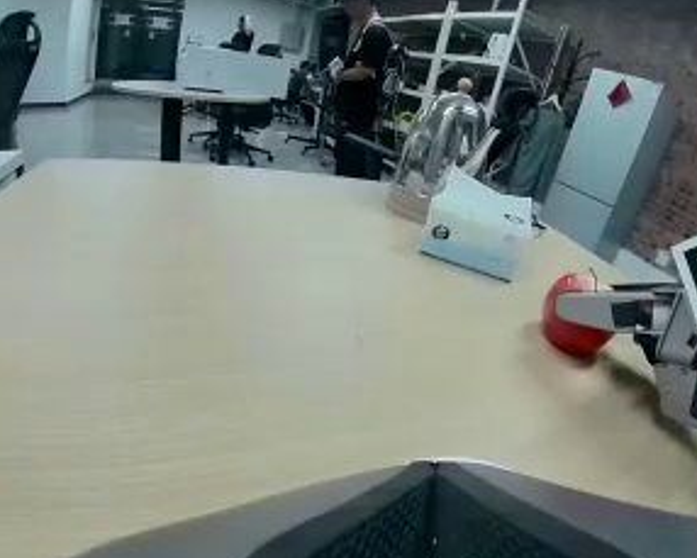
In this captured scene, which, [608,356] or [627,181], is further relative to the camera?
[627,181]

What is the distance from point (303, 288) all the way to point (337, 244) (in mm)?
116

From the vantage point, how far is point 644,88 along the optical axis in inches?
64.97

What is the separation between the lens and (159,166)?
0.601 m

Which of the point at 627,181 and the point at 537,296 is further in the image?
the point at 627,181

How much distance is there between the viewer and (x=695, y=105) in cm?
172.7

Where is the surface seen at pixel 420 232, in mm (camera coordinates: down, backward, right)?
(-70, -538, 106)

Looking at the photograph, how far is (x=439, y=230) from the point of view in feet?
1.467

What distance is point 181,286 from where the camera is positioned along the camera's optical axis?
31.6 cm

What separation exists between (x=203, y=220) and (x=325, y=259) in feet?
0.533

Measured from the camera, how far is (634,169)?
1.862 meters

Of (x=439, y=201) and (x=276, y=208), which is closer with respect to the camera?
(x=439, y=201)

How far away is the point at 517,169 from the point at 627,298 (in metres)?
2.799

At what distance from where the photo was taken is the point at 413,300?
14.13 inches

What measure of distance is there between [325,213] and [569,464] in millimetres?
440

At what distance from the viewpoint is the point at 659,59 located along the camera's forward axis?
189.5 cm

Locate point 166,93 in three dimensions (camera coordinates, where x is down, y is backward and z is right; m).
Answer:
(-0.973, -1.826, -0.994)

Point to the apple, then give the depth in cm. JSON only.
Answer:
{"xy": [573, 337], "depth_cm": 30.1}
